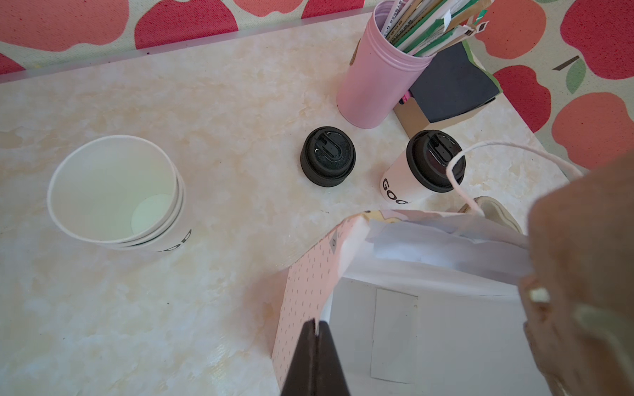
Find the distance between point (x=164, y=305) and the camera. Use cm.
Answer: 29.6 centimetres
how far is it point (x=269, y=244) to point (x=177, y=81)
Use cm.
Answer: 29.6 centimetres
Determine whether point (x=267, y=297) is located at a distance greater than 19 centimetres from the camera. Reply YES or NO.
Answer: YES
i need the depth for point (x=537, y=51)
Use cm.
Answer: 58.8 centimetres
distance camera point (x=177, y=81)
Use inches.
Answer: 15.4 inches
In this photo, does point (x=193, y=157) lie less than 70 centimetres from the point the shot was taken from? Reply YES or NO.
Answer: YES
